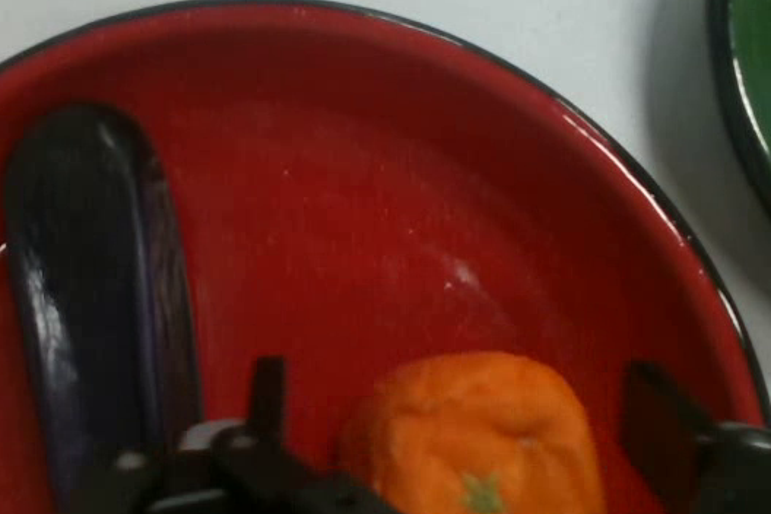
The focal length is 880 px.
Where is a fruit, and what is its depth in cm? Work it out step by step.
Position in the image: (479, 443)
Edges: (343, 439), (593, 439)
Size in pixels = 593 − 343 = 250 px
True size ≈ 6.0 cm
Depth = focal length × true size / size in pixels = 880 × 6.0 / 250 = 21.1 cm
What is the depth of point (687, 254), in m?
0.205
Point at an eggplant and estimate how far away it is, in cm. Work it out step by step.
Position in the image: (101, 305)
Edges: (18, 309), (184, 277)
Size in pixels = √((184 − 18)² + (309 − 277)²) = 169 px
True size ≈ 4.2 cm
Depth = focal length × true size / size in pixels = 880 × 4.2 / 169 = 21.9 cm
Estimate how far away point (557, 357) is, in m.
0.235
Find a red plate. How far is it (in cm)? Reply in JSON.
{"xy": [421, 174], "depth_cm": 24.1}
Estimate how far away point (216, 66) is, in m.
0.234
